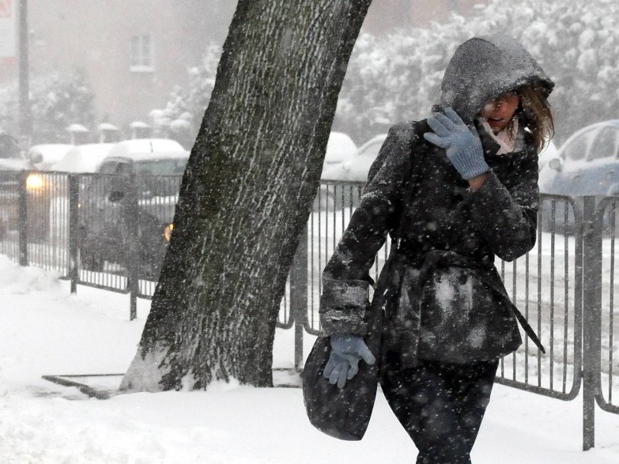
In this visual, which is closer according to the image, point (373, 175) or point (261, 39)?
point (373, 175)

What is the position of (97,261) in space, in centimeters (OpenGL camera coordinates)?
(-207, -29, -1119)

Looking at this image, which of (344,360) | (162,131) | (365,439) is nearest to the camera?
(344,360)

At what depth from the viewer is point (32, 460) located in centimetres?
525

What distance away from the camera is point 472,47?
11.3ft

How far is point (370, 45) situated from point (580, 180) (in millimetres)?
20202

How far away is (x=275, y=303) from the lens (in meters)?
6.54

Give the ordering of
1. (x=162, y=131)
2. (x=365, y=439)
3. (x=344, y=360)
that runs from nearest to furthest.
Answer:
(x=344, y=360), (x=365, y=439), (x=162, y=131)

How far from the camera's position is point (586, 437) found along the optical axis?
19.0ft

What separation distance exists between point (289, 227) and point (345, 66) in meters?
0.94

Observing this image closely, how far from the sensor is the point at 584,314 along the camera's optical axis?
5687 mm

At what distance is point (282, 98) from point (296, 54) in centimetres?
25

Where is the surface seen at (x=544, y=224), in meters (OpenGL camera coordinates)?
(1.22, 0.04, -5.93)

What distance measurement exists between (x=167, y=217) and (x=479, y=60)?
6.97 metres

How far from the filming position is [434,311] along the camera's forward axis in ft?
11.0

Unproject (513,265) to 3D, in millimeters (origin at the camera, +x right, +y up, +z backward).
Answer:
(1106, -180, -6211)

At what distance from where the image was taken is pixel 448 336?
3323 mm

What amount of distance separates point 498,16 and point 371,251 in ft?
88.1

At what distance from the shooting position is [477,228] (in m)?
3.37

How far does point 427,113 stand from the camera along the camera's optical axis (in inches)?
1220

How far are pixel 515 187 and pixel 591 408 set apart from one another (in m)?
2.61

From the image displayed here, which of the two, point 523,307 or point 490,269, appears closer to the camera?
point 490,269

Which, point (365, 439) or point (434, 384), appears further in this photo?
point (365, 439)
